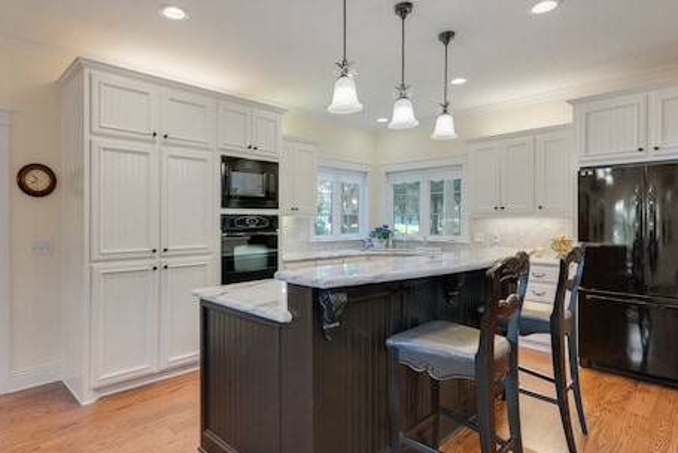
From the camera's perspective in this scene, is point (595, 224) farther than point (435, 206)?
No

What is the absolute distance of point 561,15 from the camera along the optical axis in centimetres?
299

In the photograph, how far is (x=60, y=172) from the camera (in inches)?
121

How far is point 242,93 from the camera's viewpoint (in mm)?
4465

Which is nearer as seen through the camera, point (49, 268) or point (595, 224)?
point (49, 268)

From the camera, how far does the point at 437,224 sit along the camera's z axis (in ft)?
18.9

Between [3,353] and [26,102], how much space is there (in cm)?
194

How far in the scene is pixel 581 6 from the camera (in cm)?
287

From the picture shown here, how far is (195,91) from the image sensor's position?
331cm

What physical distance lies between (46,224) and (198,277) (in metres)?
1.28

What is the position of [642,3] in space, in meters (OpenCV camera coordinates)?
(1.90, -1.42, 2.87)

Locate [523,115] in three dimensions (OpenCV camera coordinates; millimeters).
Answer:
(2043, -1258, 4937)

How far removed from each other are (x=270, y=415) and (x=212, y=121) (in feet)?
8.20

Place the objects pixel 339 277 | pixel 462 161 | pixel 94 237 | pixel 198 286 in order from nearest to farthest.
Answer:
pixel 339 277 → pixel 94 237 → pixel 198 286 → pixel 462 161

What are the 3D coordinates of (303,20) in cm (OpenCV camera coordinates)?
(-27, -145, 286)

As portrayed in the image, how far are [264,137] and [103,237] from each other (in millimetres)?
1747

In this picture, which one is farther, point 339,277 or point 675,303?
point 675,303

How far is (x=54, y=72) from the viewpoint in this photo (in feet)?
9.95

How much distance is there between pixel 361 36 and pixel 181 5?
1.33 meters

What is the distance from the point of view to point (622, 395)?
338cm

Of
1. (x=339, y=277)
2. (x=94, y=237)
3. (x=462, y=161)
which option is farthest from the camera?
(x=462, y=161)

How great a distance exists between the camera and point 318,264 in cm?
483

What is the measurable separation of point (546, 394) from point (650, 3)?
275 centimetres
